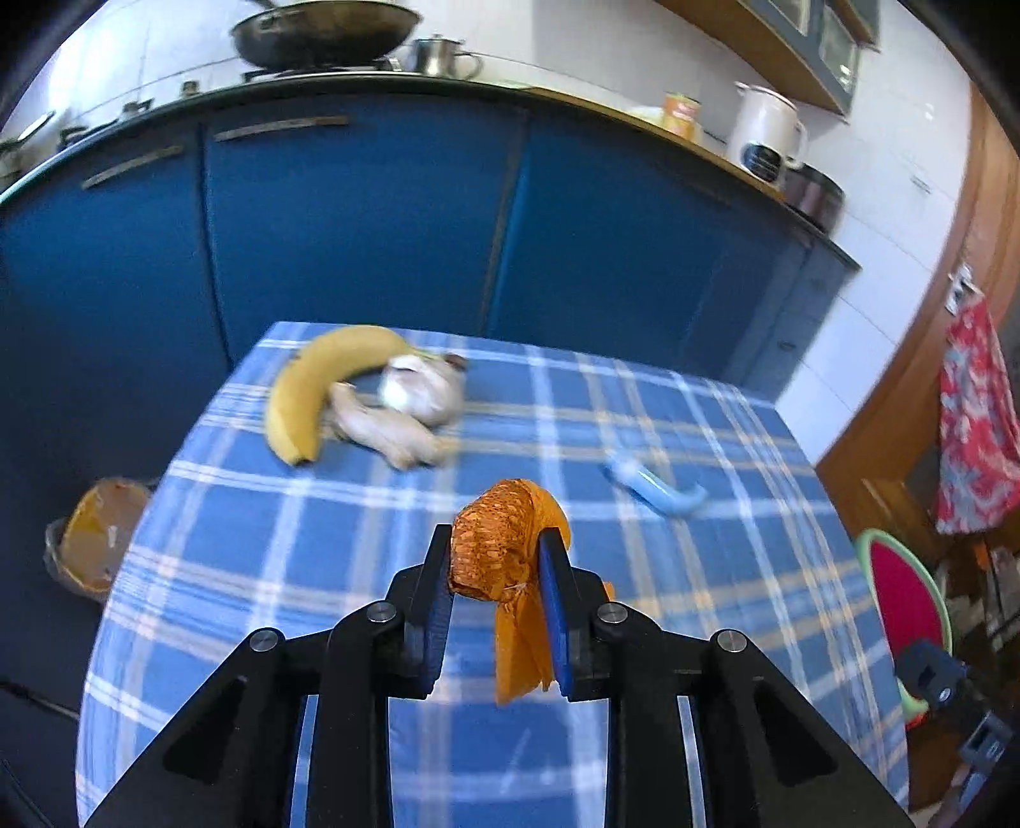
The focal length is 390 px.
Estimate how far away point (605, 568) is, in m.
0.208
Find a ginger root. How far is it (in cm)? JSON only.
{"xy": [394, 435], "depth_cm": 22.6}
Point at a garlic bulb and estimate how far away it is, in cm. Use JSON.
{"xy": [419, 386], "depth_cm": 24.5}
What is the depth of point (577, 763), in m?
0.128
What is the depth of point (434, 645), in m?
0.071
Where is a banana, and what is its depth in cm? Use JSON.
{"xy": [338, 355], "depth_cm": 25.7}
